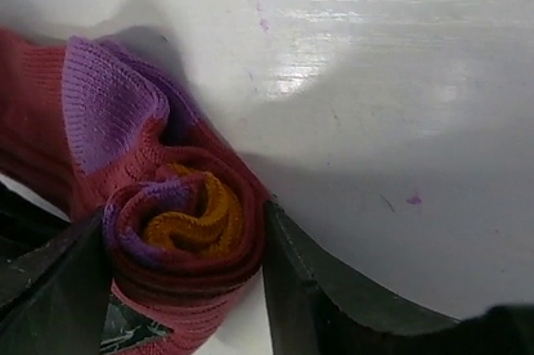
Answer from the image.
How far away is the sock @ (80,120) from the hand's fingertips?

4.9 cm in a straight line.

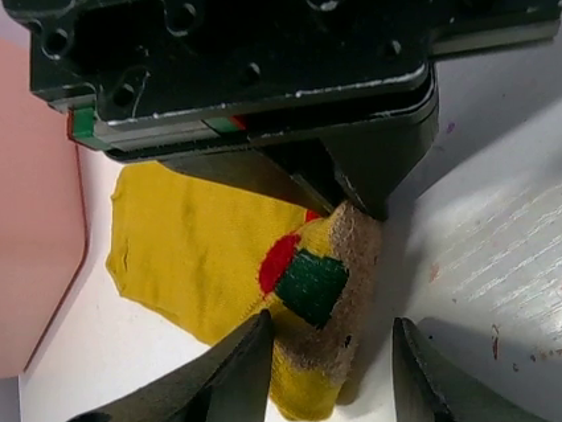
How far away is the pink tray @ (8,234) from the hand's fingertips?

32.2 cm in a straight line.

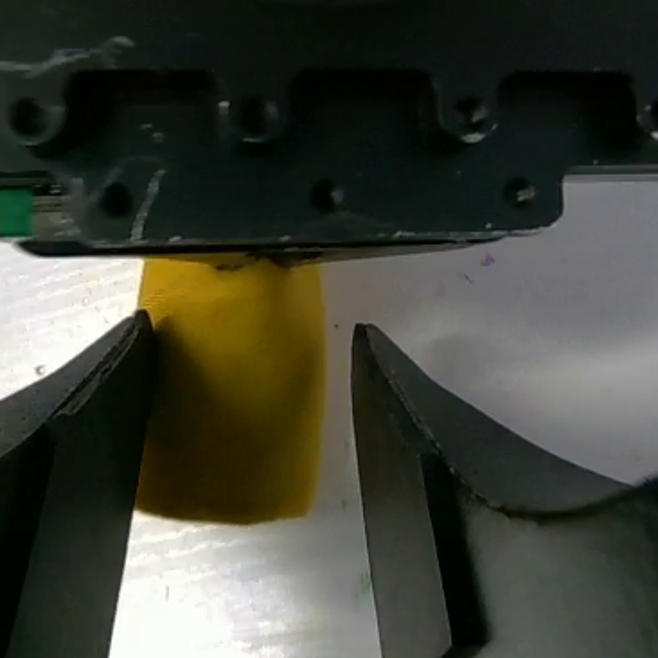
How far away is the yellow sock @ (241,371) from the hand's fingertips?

1.0 cm in a straight line.

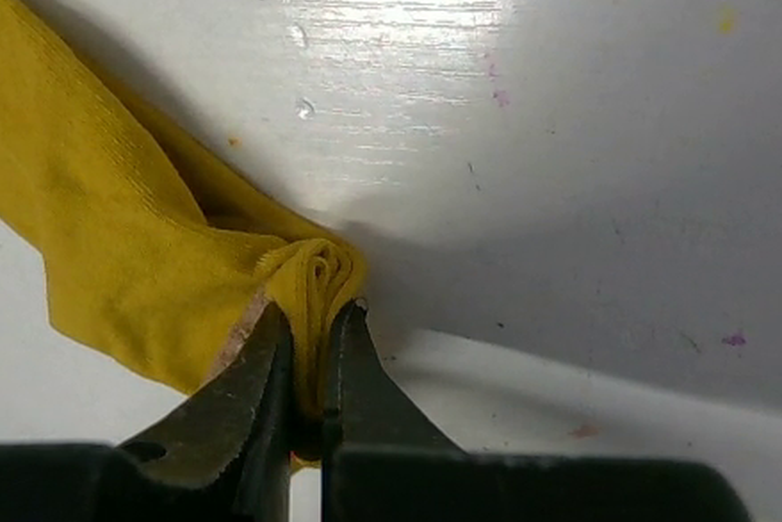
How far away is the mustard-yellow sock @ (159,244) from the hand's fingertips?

3.8 cm in a straight line.

